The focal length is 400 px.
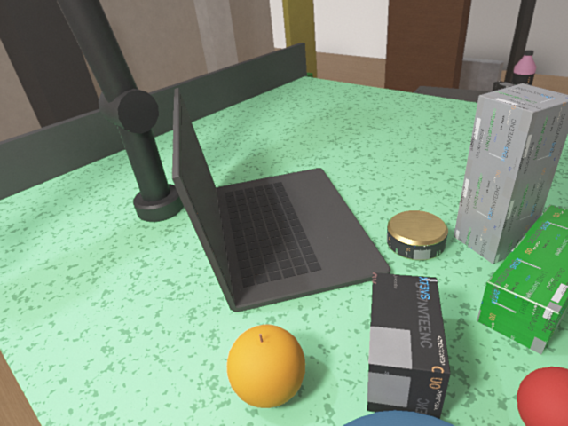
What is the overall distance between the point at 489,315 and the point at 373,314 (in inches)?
6.21

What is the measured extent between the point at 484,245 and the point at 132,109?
1.808 ft

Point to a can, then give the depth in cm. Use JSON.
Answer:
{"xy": [416, 235], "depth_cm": 55.8}

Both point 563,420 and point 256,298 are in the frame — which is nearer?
point 563,420

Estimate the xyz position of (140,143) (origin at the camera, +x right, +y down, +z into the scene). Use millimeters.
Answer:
(-234, -114, 648)

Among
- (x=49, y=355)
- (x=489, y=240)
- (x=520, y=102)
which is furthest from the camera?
(x=489, y=240)

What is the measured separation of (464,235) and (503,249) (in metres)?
0.056

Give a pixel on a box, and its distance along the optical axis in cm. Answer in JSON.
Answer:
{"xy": [406, 346], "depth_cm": 36.0}

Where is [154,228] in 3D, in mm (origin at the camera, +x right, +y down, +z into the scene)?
(-228, 27, 699)

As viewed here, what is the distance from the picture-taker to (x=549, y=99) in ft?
1.471

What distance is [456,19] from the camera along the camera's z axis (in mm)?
2337

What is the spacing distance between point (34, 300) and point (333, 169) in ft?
1.860

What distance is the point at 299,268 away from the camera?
0.557 m

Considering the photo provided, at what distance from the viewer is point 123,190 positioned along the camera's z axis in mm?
828

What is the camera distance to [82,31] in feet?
1.775

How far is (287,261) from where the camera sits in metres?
0.573

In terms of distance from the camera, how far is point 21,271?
0.634 m

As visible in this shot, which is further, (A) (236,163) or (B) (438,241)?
(A) (236,163)

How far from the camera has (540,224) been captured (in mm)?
505

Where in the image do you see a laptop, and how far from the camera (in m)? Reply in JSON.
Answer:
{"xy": [270, 228], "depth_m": 0.643}
